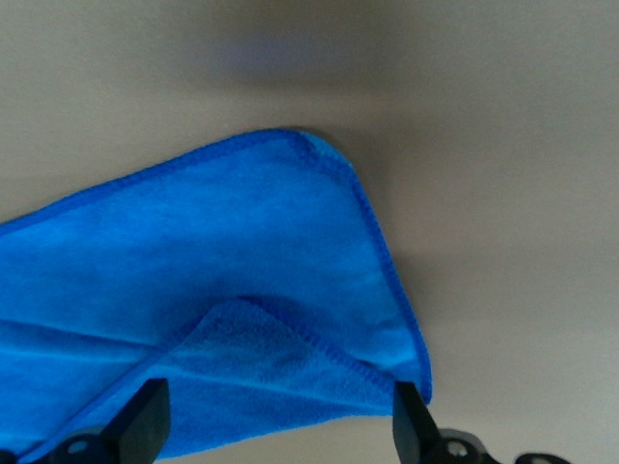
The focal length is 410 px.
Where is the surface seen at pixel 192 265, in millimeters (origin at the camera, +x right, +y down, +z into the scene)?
(-50, 14, 177)

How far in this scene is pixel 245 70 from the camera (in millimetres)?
140

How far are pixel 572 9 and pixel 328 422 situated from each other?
22.2 centimetres

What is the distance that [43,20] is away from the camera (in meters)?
0.133

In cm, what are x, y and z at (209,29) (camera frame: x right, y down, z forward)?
(-3.2, -6.5, 13.4)

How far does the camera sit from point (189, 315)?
189 mm

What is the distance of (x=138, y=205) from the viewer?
0.162 m

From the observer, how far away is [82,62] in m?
0.139

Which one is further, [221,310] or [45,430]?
[45,430]

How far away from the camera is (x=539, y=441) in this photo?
0.809ft

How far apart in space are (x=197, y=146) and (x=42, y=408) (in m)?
0.180

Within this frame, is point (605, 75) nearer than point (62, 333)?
Yes

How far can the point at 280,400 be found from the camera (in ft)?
0.703

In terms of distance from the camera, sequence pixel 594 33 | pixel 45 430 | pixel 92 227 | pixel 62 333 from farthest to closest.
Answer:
1. pixel 45 430
2. pixel 62 333
3. pixel 92 227
4. pixel 594 33

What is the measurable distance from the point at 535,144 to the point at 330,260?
0.091 meters

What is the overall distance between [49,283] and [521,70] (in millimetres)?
204

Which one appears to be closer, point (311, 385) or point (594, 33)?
point (594, 33)

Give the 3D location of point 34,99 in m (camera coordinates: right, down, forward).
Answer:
(-0.096, -0.046, 0.145)

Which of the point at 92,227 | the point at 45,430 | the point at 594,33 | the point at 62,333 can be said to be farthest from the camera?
the point at 45,430

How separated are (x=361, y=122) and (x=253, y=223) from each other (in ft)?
0.188

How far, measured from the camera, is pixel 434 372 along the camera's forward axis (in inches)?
8.50

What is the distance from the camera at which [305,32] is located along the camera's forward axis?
0.443 ft

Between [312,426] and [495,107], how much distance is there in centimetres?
19.3
